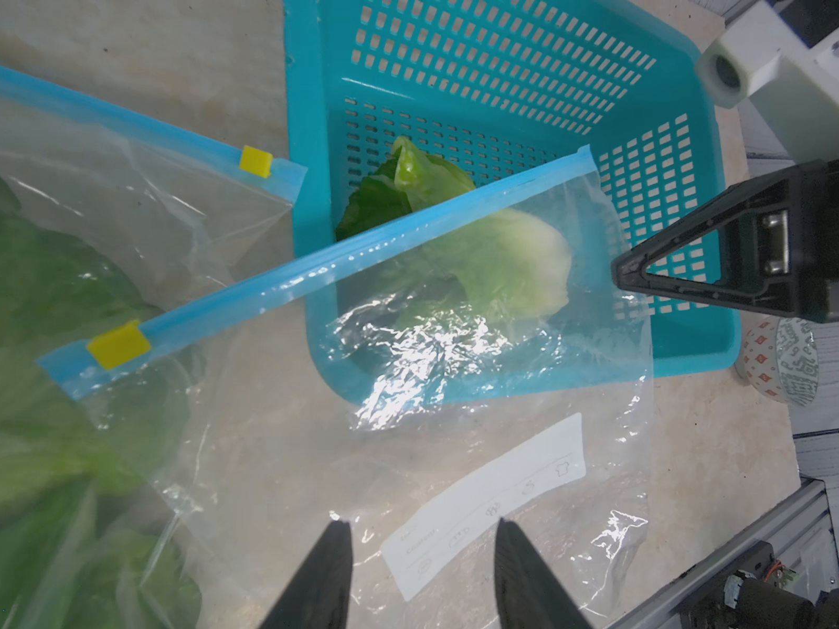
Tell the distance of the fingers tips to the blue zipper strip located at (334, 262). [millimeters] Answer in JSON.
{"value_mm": 91}
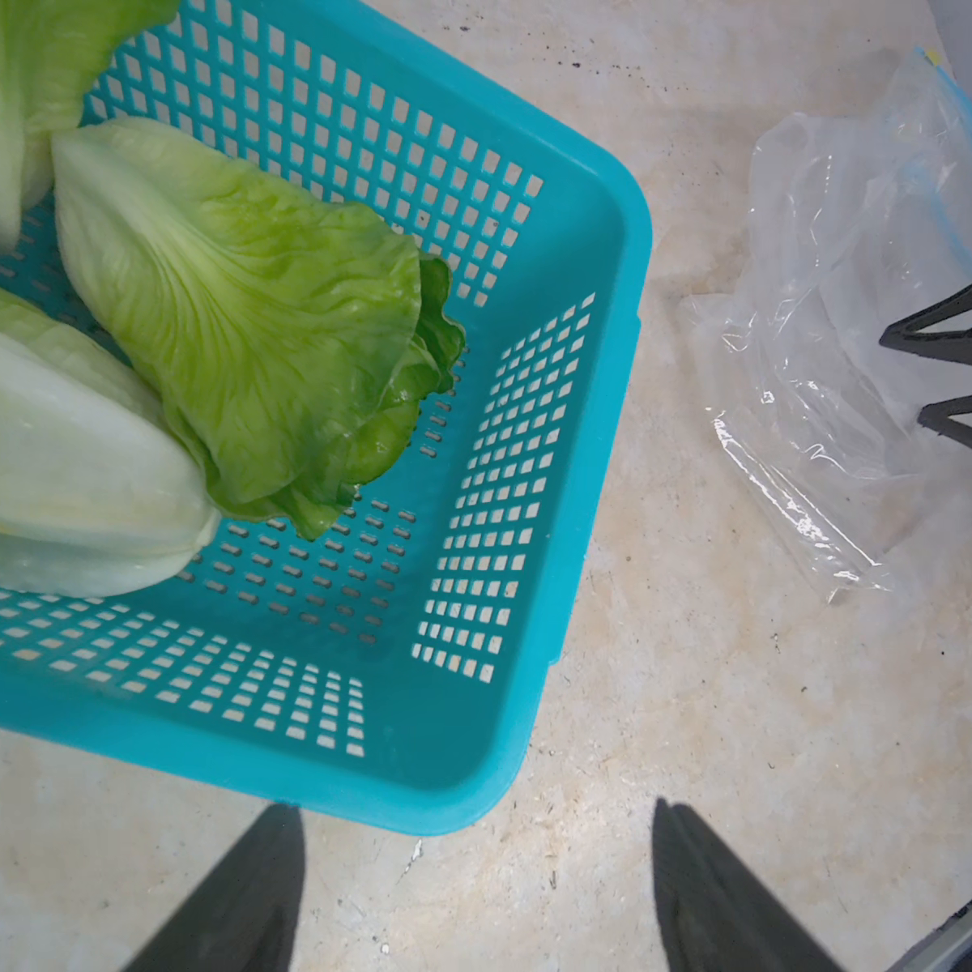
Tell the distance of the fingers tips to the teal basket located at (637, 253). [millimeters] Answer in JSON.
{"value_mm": 217}
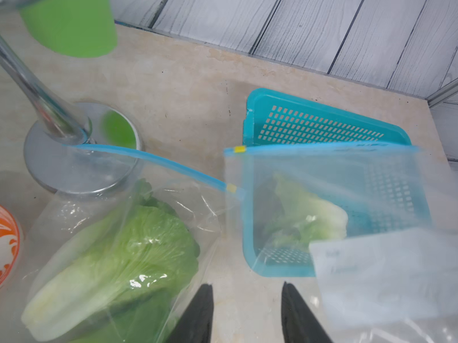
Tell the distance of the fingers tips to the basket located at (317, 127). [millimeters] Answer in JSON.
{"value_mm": 328}
